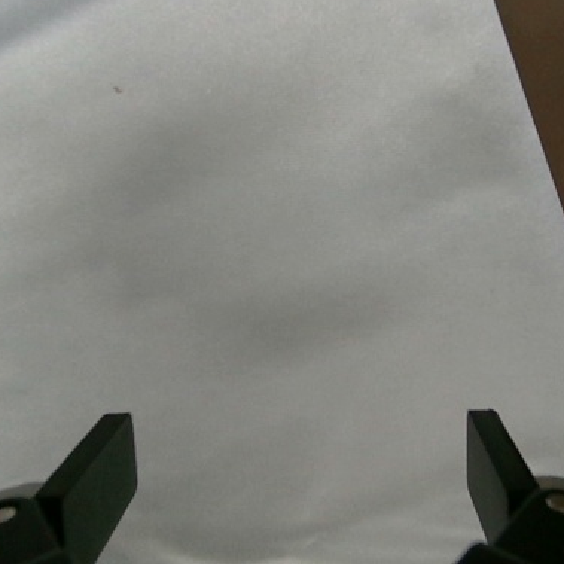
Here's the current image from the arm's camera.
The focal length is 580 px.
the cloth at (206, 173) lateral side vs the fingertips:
left
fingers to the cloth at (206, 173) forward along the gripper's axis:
85 millimetres
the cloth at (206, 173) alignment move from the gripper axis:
left 44 millimetres; up 65 millimetres
